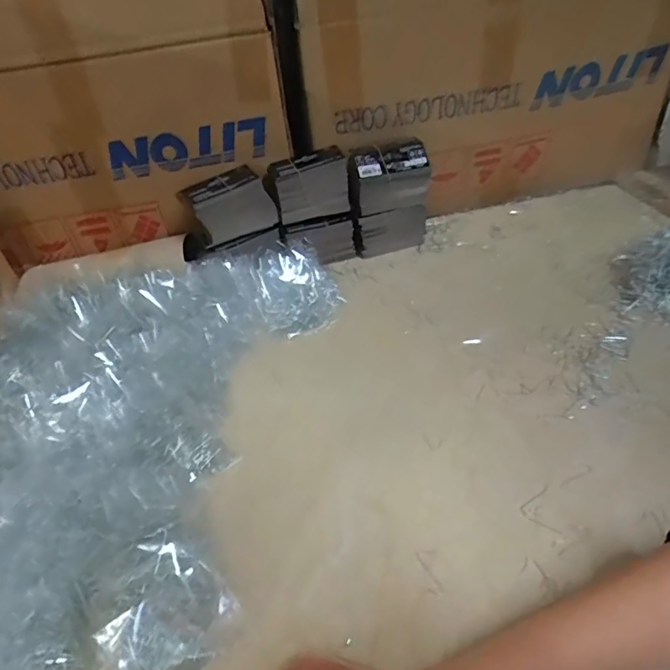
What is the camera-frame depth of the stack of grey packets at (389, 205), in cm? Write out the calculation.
Edges: (389, 142), (389, 252)
Actual size across the line of sight ≈ 16.1 cm
Size in pixels = 252 - 142 = 110 px
Focal length ≈ 490 px
Depth = focal length × actual size / size in pixels = 490 × 16.1 / 110 = 71.7 cm
